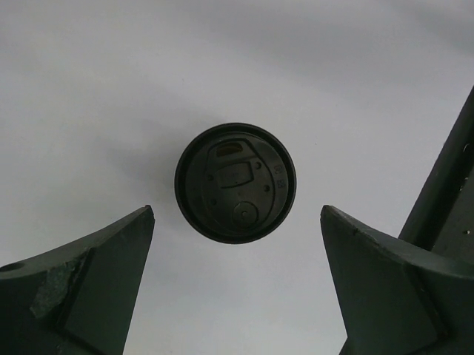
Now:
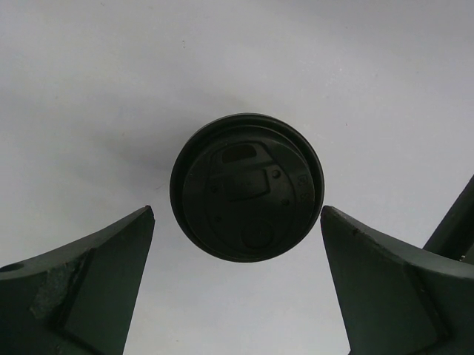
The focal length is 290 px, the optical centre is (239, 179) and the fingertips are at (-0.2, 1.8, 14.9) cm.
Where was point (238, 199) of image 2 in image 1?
[229, 185]
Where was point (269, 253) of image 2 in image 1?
[255, 231]
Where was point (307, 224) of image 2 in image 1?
[284, 207]
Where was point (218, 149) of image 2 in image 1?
[214, 144]
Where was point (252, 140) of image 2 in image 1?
[239, 137]
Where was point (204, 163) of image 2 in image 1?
[202, 155]
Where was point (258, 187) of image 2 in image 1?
[244, 176]
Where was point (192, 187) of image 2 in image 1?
[193, 176]
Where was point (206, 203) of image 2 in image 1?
[204, 187]
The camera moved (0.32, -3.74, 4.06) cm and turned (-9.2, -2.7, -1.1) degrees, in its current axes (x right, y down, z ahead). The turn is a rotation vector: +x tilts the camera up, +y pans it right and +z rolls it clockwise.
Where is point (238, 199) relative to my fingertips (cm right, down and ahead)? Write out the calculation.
Match in image 1: (229, 185)
Lens distortion: small
With the camera's turn undone = (229, 185) rotated by (9.2, 2.7, 1.1) degrees = (243, 138)
Disparity in y = 138 - 199 = -61 px
Pixels from centre = 138 - 179 = -41 px
Depth = (focal length * move down - pixels from centre * move ahead) / disparity = (290 * (-3.74) - (-41) * 4.06) / (-61) = (-1084.6 - (-166.46)) / (-61) = -918.14 / (-61) = 15.1 cm
Right of the camera = (x - centre x) * depth / focal length = (238 - 239) * 15.1 / 290 = -0.1 cm
Down from the camera = (y - centre y) * depth / focal length = (199 - 179) * 15.1 / 290 = 1.0 cm
From the fingertips = (right, down, depth) - fingertips = (-0.1, 1.0, 15.1) - (-0.2, 1.8, 14.9) = (0.1, -0.8, 0.2) cm
Between the fingers? maybe
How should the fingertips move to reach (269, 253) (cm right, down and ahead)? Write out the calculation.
Match in image 1: (255, 231)
Lens distortion: small
With the camera's turn undone = (255, 231) rotated by (9.2, 2.7, 1.1) degrees = (268, 184)
Disparity in y = 184 - 253 = -69 px
Pixels from centre = 184 - 179 = 5 px
Depth = (focal length * move down - pixels from centre * move ahead) / disparity = (290 * (-3.74) - 5 * 4.06) / (-69) = (-1084.6 - 20.3) / (-69) = -1104.9 / (-69) = 16.0 cm
Right of the camera = (x - centre x) * depth / focal length = (269 - 239) * 16.0 / 290 = 1.7 cm
Down from the camera = (y - centre y) * depth / focal length = (253 - 179) * 16.0 / 290 = 4.1 cm
From the fingertips = (right, down, depth) - fingertips = (1.7, 4.1, 16.0) - (-0.2, 1.8, 14.9) = (1.9, 2.3, 1.1) cm
Between the fingers? no
